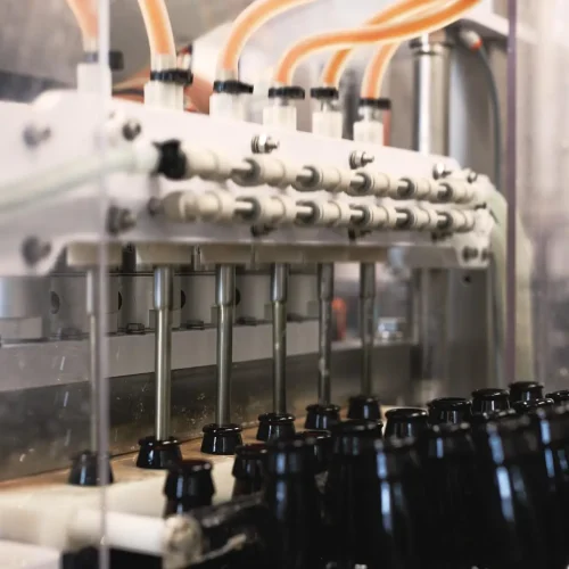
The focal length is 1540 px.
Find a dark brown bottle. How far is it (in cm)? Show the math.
Position in the image: (188, 486)
Edges: (166, 517), (206, 461)
Apparent span = √((206 - 166)² + (517 - 461)²) = 69 px
Physical span ≈ 3.9 cm
Distance = focal length × physical span / apparent span = 1540 × 3.9 / 69 = 87.0 cm
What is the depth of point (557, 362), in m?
1.312
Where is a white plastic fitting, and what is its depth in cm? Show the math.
Position in the image: (267, 172)
Edges: (233, 173), (301, 170)
Apparent span = √((301 - 233)² + (173 - 170)²) = 68 px
Physical span ≈ 4.4 cm
Distance = focal length × physical span / apparent span = 1540 × 4.4 / 68 = 99.6 cm
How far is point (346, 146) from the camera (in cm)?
113.8
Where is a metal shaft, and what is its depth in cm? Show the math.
Position in the image: (93, 351)
Edges: (91, 269), (96, 451)
Apparent span = √((96 - 91)² + (451 - 269)²) = 182 px
Physical span ≈ 10.4 cm
Distance = focal length × physical span / apparent span = 1540 × 10.4 / 182 = 88.0 cm
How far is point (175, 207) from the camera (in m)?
0.946
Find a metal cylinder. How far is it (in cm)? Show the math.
Position in the image: (430, 143)
Edges: (430, 34), (430, 376)
Apparent span = 376 - 34 = 342 px
Physical span ≈ 31.7 cm
Distance = focal length × physical span / apparent span = 1540 × 31.7 / 342 = 142.7 cm
